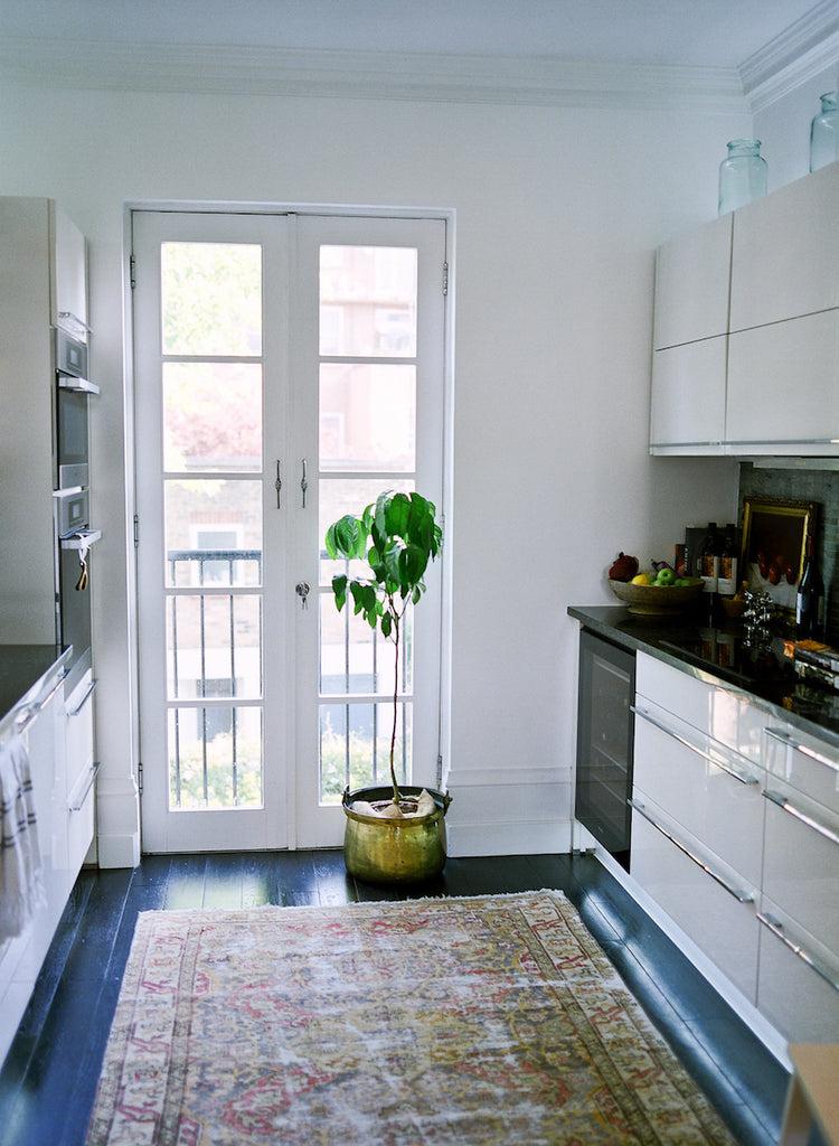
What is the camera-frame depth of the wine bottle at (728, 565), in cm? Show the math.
Edge pixels: (732, 524), (727, 596)
True size across the line of sight: about 24.8 cm
Size in the image = sqrt((732 - 727)^2 + (596 - 524)^2) = 72 px
Focal length: about 1050 px
Depth = focal length * true size / size in the image = 1050 * 24.8 / 72 = 361.7 cm
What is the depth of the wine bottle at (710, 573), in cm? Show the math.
Edge pixels: (716, 523), (710, 621)
True size across the line of sight: about 34.4 cm
Size in the image = sqrt((716 - 710)^2 + (621 - 523)^2) = 98 px
Depth = focal length * true size / size in the image = 1050 * 34.4 / 98 = 368.6 cm
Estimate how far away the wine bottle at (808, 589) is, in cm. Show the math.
Edge pixels: (812, 538), (807, 638)
True size across the line of sight: about 30.5 cm
Size in the image = sqrt((812 - 807)^2 + (638 - 538)^2) = 100 px
Depth = focal length * true size / size in the image = 1050 * 30.5 / 100 = 320.2 cm
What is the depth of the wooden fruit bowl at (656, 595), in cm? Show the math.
Edge pixels: (610, 589), (703, 587)
True size across the line of sight: about 31.2 cm
Size in the image = sqrt((703 - 610)^2 + (589 - 587)^2) = 93 px
Depth = focal length * true size / size in the image = 1050 * 31.2 / 93 = 352.3 cm
